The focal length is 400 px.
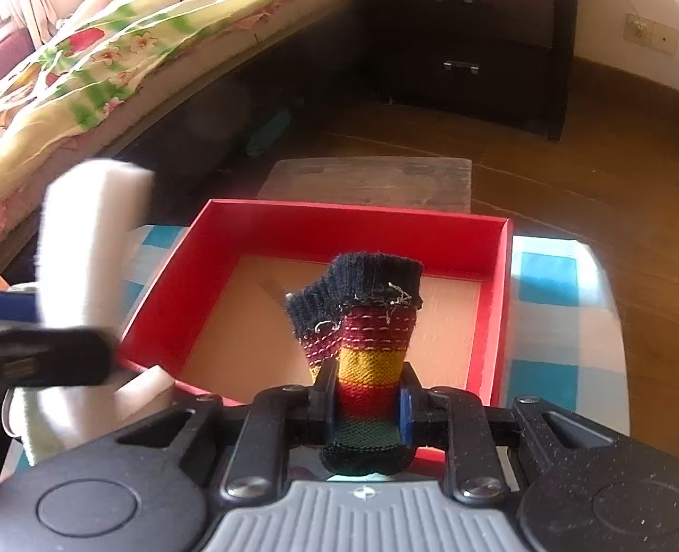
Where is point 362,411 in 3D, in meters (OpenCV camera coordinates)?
(0.006, 0.038, 0.108)

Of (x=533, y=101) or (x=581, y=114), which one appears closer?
(x=533, y=101)

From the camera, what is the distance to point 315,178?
501 mm

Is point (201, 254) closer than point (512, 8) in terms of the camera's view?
Yes

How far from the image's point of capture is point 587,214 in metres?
0.693

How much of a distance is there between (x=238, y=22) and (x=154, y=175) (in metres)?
0.323

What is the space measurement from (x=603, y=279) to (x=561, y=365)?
10.2cm

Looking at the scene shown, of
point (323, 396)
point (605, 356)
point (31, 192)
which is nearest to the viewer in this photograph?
point (323, 396)

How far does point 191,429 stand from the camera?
75 millimetres

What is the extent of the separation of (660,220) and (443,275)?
0.678m

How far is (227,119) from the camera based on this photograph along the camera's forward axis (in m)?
0.713

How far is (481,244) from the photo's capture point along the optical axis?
305 mm

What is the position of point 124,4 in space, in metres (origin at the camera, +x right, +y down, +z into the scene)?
(-0.502, -0.616, 0.647)

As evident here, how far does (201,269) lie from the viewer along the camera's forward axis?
369 mm

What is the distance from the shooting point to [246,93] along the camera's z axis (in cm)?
72.5

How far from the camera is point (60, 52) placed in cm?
58.4

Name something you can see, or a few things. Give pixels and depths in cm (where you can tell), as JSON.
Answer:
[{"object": "bare cardboard floor", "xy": [256, 329], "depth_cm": 35.2}, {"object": "sponge", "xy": [90, 249]}, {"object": "striped sock", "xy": [366, 350], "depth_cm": 11.3}, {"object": "blue-and-white checked cloth", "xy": [552, 313], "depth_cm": 29.6}]

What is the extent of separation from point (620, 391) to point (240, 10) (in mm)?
794
